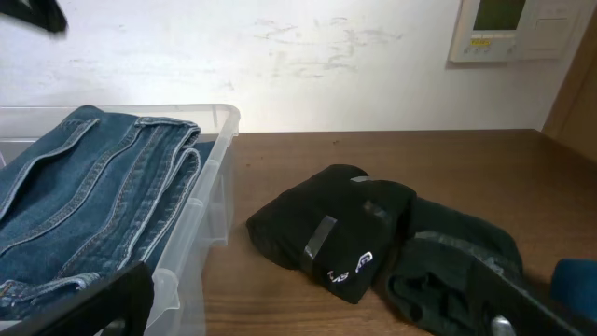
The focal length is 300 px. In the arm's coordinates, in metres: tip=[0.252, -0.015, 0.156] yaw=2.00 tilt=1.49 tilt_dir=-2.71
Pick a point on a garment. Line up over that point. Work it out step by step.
Garment: pixel (322, 230)
Going straight down, the gripper lands: below the image
Gap right in the image: about 0.025 m
Gap up in the image: about 0.163 m
Image right, in the arm's axes = (cos(yaw), sin(yaw)) = (cos(2.00), sin(2.00)) = (-0.416, 0.909)
Image up, in the arm's axes = (-sin(yaw), cos(yaw)) = (-0.909, -0.416)
Move = gap right * image right + gap up * image up = 0.025 * (-0.416, 0.909) + 0.163 * (-0.909, -0.416) = (-0.159, -0.045) m
New position = tip + move = (0.252, -0.015) + (-0.159, -0.045) = (0.093, -0.060) m
Length of the move = sqrt((-0.159)^2 + (-0.045)^2) = 0.165 m
Lined up to begin with (within 0.02 m)? 0.165 >= 0.02, so no
